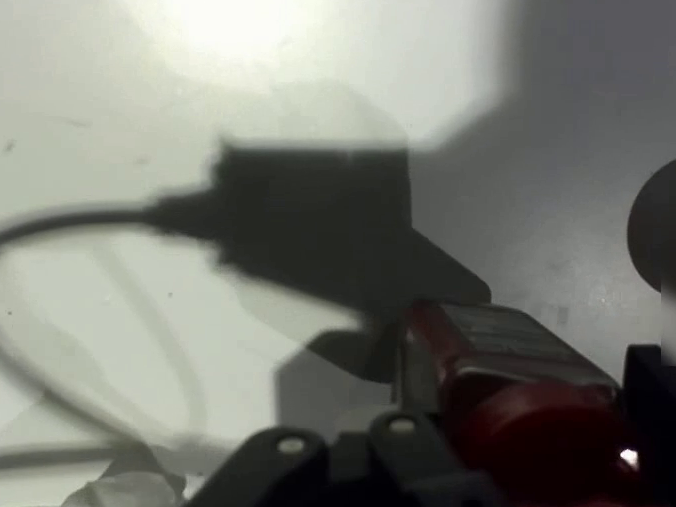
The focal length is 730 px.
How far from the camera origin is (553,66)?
239 mm

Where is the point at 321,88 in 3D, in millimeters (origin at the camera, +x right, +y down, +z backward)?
(-5, -52, -238)

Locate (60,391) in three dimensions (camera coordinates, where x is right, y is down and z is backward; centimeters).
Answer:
(-9.4, 4.7, -25.6)

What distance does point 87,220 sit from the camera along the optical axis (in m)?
0.24

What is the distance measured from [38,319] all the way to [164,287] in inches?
1.66

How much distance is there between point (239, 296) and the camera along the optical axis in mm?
251

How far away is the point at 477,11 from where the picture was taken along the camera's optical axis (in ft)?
0.77

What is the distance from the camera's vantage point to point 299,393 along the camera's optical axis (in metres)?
0.26

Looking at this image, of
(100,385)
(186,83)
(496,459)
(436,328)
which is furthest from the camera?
(100,385)

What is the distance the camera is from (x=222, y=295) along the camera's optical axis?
0.824ft

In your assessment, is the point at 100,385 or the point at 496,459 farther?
the point at 100,385

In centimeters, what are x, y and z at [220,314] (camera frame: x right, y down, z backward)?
(-3.9, 2.1, -25.2)

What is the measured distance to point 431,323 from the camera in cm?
20.5

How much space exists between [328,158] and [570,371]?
0.371 ft

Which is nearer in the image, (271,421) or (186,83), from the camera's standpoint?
(186,83)

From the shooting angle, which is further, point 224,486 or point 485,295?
point 485,295

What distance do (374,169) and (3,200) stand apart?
0.385 ft

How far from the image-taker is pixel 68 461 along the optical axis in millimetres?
262

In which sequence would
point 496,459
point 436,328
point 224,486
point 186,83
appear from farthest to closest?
point 186,83 > point 436,328 > point 496,459 > point 224,486

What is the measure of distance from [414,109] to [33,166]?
12.1 centimetres

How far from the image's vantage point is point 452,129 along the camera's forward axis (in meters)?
0.24

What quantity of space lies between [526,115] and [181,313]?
13.3 centimetres

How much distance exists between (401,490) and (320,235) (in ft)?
0.50
